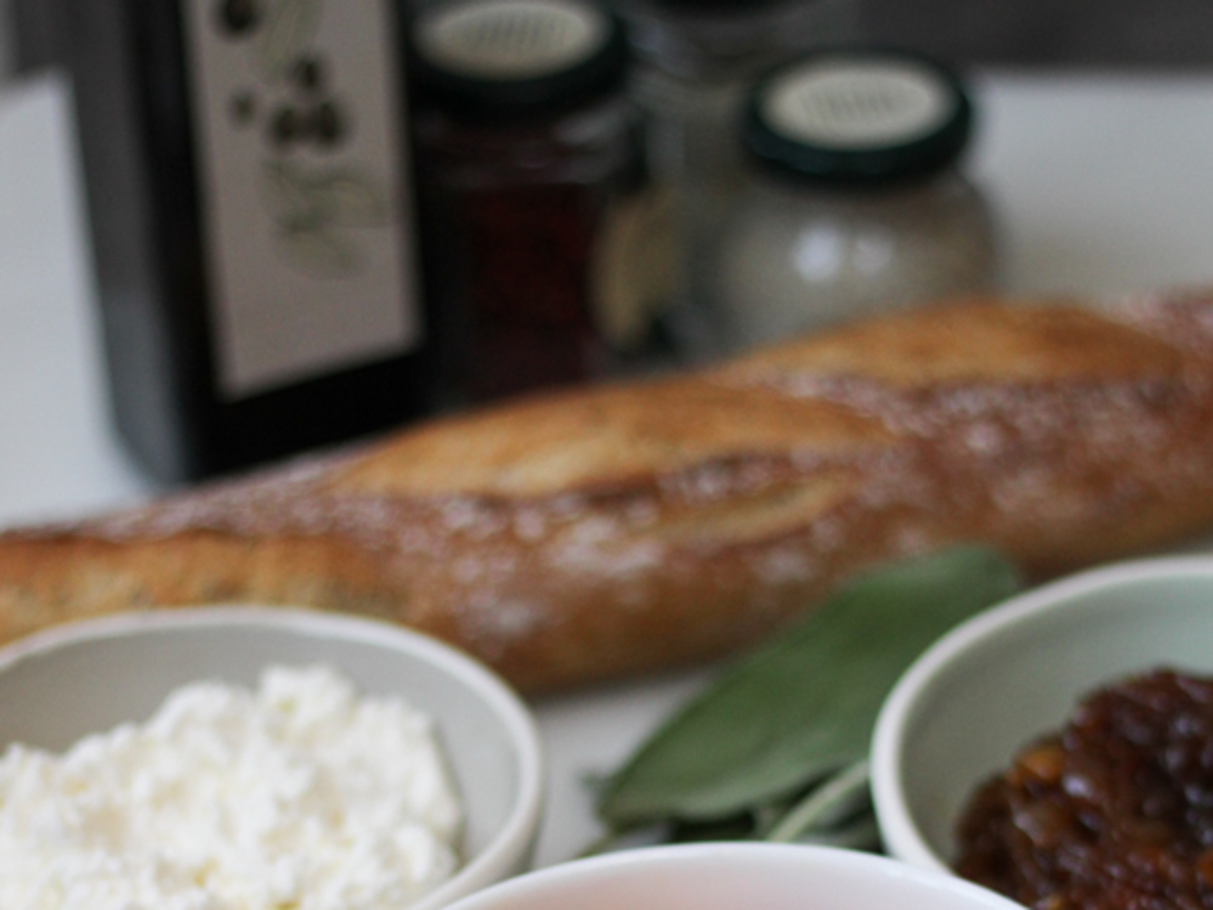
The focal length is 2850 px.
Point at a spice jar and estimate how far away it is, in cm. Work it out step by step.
Pixel: (850, 197)
Edges: (739, 349), (937, 65)
Apparent size = sqrt((937 - 739)**2 + (349 - 65)**2) = 346 px
True size ~ 8.1 cm
Distance = focal length * true size / apparent size = 2850 * 8.1 / 346 = 66.7 cm
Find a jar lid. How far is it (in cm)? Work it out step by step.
Pixel: (859, 117)
Edges: (745, 121), (973, 112)
Apparent size = sqrt((973 - 745)**2 + (121 - 112)**2) = 228 px
True size ~ 5.3 cm
Distance = focal length * true size / apparent size = 2850 * 5.3 / 228 = 66.2 cm
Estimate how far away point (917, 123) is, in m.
0.659
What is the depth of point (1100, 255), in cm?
78.2
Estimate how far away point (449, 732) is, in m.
0.521
